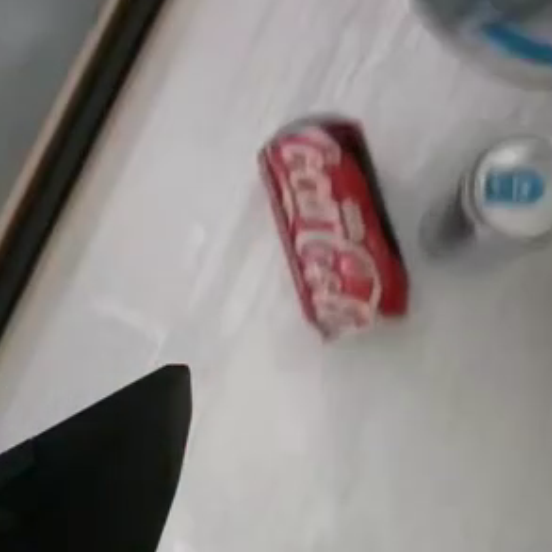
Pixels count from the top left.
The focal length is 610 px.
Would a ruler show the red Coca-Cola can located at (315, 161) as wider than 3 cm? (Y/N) Y.
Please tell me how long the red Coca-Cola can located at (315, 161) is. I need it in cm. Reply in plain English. The longest measurement of the red Coca-Cola can located at (315, 161) is around 12.0 cm.
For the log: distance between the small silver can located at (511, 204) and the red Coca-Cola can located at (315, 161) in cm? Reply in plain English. The distance of the small silver can located at (511, 204) from the red Coca-Cola can located at (315, 161) is about 11.5 cm.
